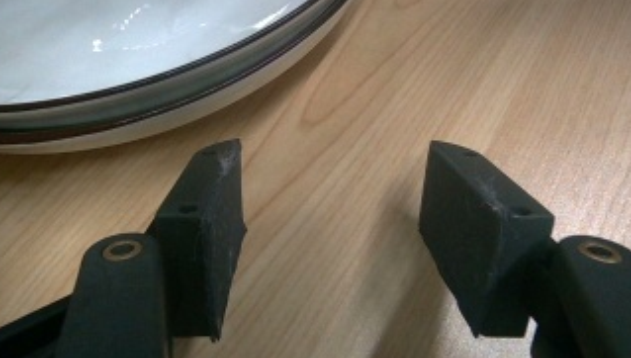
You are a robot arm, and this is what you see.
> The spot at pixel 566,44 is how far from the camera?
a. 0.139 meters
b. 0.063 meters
a
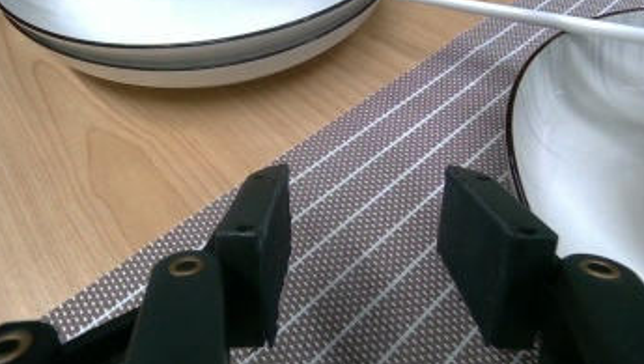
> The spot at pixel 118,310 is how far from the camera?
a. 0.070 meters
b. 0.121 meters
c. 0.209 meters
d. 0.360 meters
b
